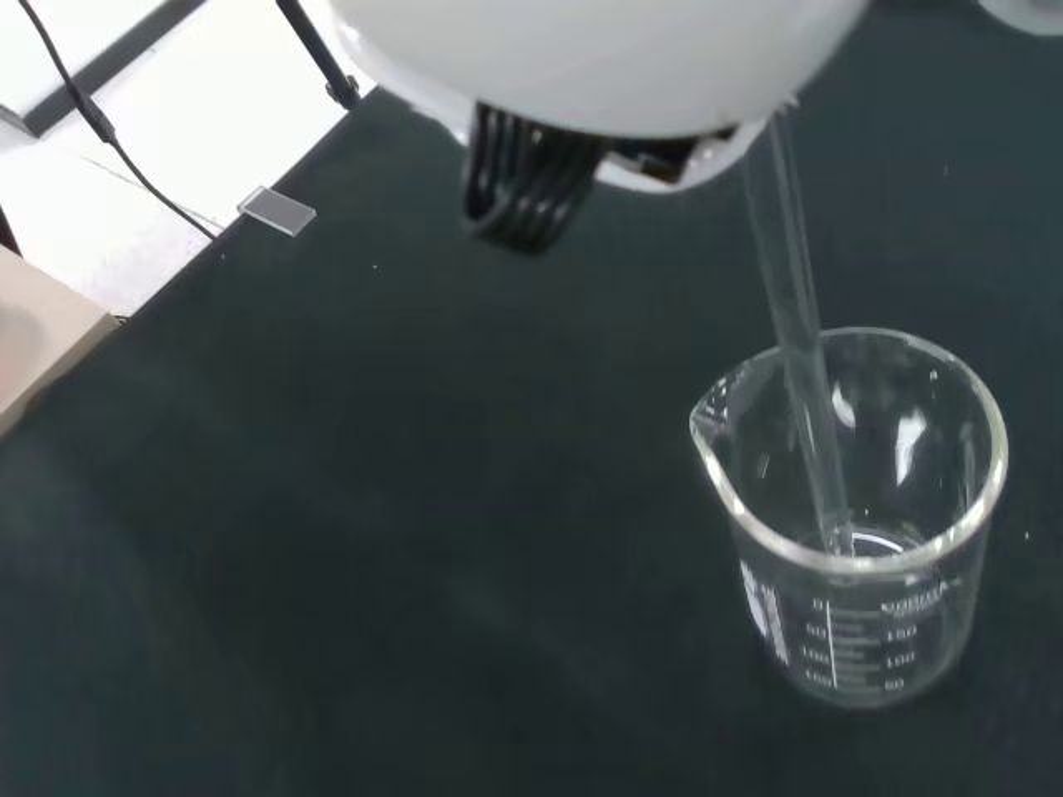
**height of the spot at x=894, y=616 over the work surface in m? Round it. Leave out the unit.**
0.07

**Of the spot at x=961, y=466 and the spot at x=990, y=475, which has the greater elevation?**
spot at x=990, y=475

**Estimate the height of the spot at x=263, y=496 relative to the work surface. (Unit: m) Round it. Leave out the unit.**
0.00

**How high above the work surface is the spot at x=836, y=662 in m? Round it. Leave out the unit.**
0.04

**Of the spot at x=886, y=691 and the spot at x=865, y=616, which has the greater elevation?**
spot at x=865, y=616

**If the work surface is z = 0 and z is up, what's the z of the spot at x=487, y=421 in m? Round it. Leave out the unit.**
0.00

